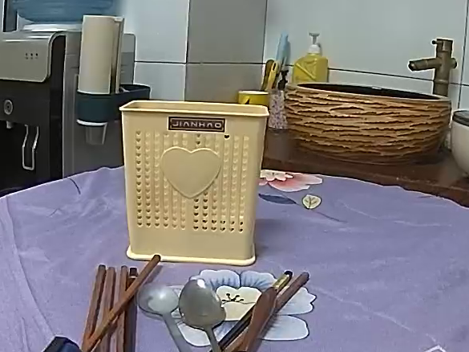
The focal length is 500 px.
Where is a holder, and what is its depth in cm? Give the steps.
Position in the image: (193, 179)
Edge pixels: (125, 178), (257, 185)
Size in the image = √((257 - 125)² + (185 - 178)²) = 132 px
Actual size ≈ 13.0 cm
Distance = focal length × actual size / size in the image = 500 × 13.0 / 132 = 49.2 cm
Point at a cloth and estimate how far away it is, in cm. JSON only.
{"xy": [361, 255], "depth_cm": 53.2}
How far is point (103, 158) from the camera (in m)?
1.135
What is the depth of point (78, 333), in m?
0.349
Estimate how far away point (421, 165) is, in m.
1.025
